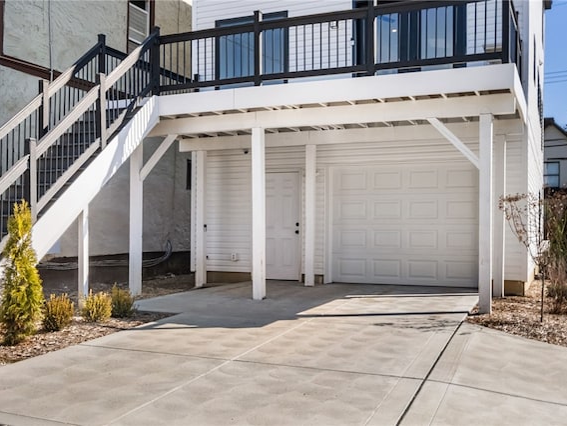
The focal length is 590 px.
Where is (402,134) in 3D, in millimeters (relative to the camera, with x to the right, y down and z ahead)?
(2098, -1379, 10486)

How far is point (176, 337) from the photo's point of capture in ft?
21.7

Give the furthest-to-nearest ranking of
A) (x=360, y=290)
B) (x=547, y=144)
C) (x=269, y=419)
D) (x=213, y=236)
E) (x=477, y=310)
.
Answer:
(x=547, y=144), (x=213, y=236), (x=360, y=290), (x=477, y=310), (x=269, y=419)

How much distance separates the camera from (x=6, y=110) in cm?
1026

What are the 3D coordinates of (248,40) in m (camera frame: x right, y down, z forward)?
(-0.68, -3.30, 11.34)

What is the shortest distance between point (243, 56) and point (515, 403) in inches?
372

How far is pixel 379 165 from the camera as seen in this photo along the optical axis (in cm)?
1153

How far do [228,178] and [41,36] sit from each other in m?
4.49

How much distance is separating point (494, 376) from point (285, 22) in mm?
6027

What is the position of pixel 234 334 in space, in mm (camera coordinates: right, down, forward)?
(-568, 1393, 6802)

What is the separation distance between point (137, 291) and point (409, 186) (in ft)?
17.6

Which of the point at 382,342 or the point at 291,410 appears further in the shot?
the point at 382,342

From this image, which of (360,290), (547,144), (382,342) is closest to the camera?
(382,342)

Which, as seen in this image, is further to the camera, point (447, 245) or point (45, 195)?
point (447, 245)

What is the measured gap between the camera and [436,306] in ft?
28.7

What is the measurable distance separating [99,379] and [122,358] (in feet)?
2.27

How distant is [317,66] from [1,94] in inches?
229

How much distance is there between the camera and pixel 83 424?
157 inches

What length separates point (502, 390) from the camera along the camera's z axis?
191 inches

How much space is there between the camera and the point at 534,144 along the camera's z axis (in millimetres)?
12430

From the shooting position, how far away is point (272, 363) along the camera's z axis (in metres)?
5.53

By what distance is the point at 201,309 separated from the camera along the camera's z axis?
8538mm
